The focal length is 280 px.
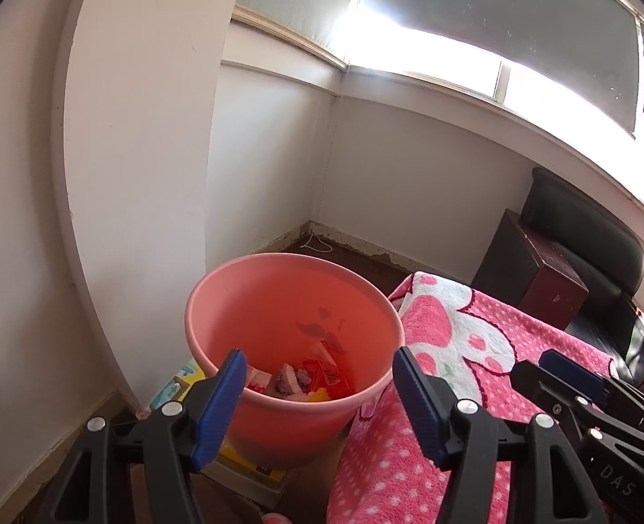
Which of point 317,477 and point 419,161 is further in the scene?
point 419,161

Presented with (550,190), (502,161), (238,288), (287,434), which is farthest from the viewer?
(502,161)

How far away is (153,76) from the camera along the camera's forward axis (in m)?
0.283

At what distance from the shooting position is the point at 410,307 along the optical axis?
0.392 meters

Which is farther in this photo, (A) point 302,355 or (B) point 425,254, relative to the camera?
(B) point 425,254

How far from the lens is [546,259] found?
59.8 centimetres

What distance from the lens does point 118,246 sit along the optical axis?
0.354m

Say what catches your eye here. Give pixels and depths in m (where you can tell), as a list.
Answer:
- colourful box [178, 383]: 0.405 m
- yellow foam net [317, 397]
- pink plastic bucket [242, 310]: 0.360 m
- curved white panel [141, 154]: 0.335 m
- black chair [589, 246]
- pink polka-dot blanket [475, 351]: 0.320 m

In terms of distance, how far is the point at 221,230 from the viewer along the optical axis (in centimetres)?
95.4

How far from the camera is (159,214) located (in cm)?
41.7

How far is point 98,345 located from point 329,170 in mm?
1323

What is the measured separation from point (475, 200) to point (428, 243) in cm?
34.4

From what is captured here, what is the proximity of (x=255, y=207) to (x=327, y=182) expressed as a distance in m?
0.539

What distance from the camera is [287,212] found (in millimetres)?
1357

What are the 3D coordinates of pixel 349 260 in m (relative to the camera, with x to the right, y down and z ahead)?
(0.143, -0.009, 1.488)

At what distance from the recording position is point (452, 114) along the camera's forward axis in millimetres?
1057

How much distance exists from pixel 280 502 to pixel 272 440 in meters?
0.398

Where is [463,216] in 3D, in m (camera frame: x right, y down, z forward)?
(0.698, -0.237, 1.264)
